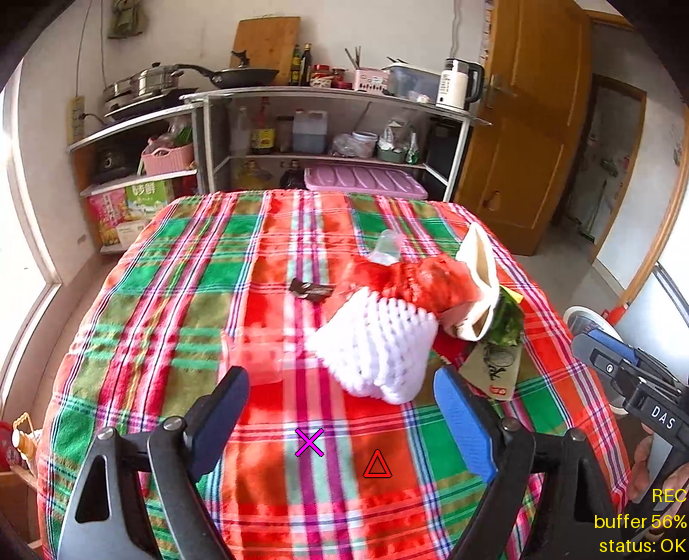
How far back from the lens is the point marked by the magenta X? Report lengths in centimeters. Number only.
15.1
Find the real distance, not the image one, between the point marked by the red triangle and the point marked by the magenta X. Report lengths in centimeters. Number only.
4.6
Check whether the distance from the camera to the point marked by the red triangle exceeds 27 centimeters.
Nope
